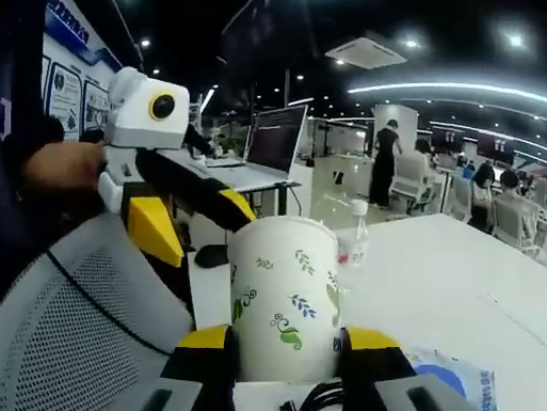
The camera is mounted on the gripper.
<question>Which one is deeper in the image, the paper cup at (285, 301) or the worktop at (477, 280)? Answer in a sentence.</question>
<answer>My answer is the worktop.</answer>
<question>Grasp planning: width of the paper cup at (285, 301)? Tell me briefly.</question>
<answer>Roughly 2.1 in.</answer>
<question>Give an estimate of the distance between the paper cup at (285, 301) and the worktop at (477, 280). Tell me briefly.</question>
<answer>Just about 24.7 in.</answer>
